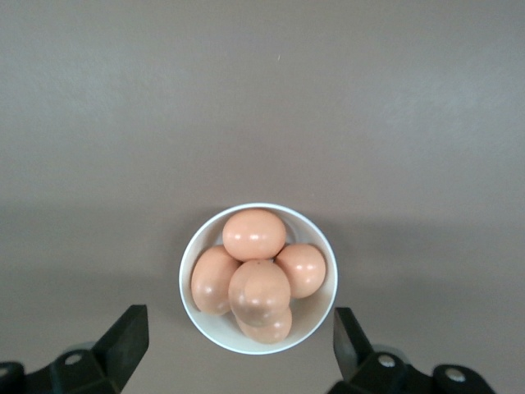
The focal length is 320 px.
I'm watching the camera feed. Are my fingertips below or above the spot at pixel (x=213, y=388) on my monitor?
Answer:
above
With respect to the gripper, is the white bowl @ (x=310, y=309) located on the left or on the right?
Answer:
right
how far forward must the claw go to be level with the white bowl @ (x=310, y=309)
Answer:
8.5 cm
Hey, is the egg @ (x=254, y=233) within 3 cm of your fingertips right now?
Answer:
no
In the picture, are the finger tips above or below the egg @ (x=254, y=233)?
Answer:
below
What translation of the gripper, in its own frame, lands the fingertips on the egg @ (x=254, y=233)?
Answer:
right by 0.4 cm, up by 2.6 cm and forward by 7.2 cm
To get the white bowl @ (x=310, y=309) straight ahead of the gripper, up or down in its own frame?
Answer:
down
